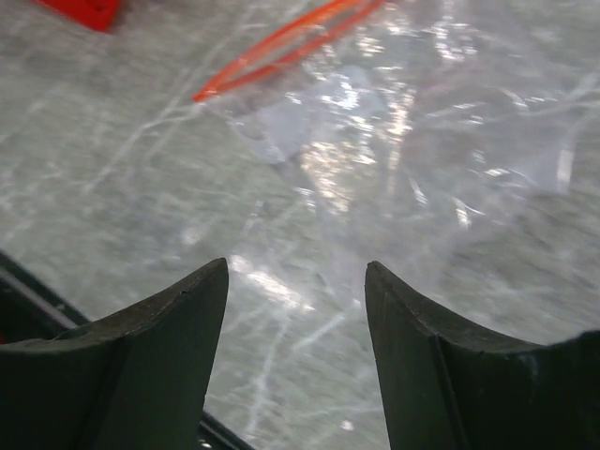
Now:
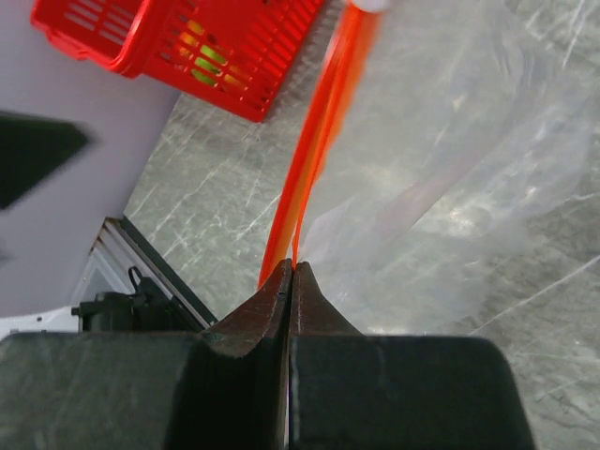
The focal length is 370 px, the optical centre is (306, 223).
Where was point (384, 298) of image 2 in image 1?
[284, 250]
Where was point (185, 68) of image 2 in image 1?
out of view
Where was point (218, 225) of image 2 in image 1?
[56, 176]
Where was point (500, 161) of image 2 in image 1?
[410, 79]
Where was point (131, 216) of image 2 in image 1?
out of view
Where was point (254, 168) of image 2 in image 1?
[101, 96]
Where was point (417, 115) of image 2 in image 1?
[313, 24]
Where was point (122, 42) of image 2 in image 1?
out of view
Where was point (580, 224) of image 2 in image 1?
[494, 148]
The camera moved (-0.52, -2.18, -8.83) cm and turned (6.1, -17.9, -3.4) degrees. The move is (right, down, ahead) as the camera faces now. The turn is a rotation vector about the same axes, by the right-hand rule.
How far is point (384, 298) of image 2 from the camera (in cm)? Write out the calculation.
Match in image 1: (284, 250)
Lens distortion: small
Without the rotation = (284, 250) rotated by (-6.1, 17.9, 3.4) degrees = (399, 294)
Parallax in x = 399 - 384 = 15 px
Pixels from centre = 399 - 306 = 93 px
Depth = (focal length * move right - pixels from centre * move ahead) / parallax = (370 * (-0.52) - 93 * (-8.83)) / 15 = (-192.4 - (-821.19)) / 15 = 628.79 / 15 = 41.9 cm
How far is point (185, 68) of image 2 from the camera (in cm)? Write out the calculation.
Match in image 1: out of view, so can't triangulate
Depth ≈ 42.9 cm
